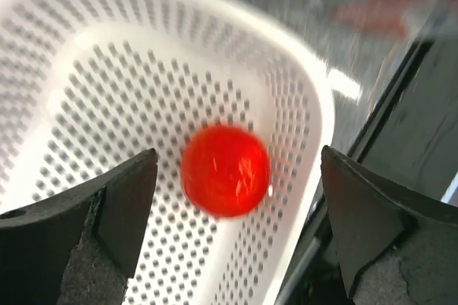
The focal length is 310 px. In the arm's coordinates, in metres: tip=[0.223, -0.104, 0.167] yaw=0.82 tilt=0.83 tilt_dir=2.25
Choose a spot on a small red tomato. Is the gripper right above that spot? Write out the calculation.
Small red tomato: at (224, 170)
Where the gripper would land: (222, 135)
Offset right in the image: about 0.000 m
Offset up in the image: about -0.027 m
Image right, in the arm's axes = (cos(yaw), sin(yaw)) = (cos(0.82), sin(0.82)) = (0.682, 0.731)
Image up, in the arm's axes = (-sin(yaw), cos(yaw)) = (-0.731, 0.682)
Move = offset right * image right + offset up * image up = 0.000 * (0.682, 0.731) + (-0.027) * (-0.731, 0.682) = (0.020, -0.018) m
New position = tip + move = (0.223, -0.104) + (0.020, -0.018) = (0.243, -0.122) m
Length of the move = sqrt(0.020^2 + (-0.018)^2) = 0.027 m
Lined up (within 0.02 m)? 0.027 >= 0.02, so no
